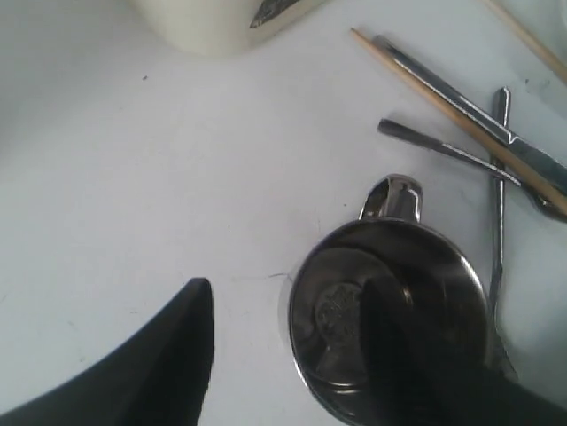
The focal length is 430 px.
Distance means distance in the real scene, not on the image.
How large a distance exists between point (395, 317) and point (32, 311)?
0.212m

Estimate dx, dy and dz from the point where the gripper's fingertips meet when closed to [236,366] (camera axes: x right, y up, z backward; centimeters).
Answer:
(-2.6, -6.1, -11.6)

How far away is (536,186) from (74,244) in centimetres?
27.2

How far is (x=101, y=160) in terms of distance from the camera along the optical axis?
0.258 m

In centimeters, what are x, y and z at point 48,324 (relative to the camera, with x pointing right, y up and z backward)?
(-12.3, -6.9, -23.2)

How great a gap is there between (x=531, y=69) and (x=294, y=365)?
0.248 meters

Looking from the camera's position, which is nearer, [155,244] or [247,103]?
[155,244]

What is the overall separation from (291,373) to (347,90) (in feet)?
0.579

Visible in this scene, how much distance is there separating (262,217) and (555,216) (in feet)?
0.580

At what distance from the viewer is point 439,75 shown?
0.292 m

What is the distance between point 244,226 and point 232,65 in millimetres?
106

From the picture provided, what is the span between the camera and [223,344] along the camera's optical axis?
23.8 centimetres

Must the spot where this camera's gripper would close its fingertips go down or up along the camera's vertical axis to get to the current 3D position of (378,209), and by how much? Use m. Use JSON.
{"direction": "up", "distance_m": 0.022}

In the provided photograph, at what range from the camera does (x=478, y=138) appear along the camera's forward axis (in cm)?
27.3

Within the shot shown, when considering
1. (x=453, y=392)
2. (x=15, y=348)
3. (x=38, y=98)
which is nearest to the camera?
(x=453, y=392)

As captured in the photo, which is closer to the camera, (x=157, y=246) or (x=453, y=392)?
(x=453, y=392)

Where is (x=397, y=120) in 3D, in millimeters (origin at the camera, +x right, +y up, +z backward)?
(74, 47, -281)

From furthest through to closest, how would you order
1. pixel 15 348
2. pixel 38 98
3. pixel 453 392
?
pixel 38 98, pixel 15 348, pixel 453 392

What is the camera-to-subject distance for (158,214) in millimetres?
254

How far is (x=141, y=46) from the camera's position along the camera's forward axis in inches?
11.01

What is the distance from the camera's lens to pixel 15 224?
24.3cm

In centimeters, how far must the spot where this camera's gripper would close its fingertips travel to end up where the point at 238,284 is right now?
13.3

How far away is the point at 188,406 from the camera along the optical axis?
0.316ft

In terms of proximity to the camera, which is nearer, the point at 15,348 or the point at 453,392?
the point at 453,392

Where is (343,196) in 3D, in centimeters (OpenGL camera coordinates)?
(3.8, -0.2, -26.7)

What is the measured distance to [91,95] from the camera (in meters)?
0.268

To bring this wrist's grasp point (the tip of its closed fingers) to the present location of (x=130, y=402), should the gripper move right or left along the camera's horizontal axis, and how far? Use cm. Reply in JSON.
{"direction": "left", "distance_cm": 2.4}
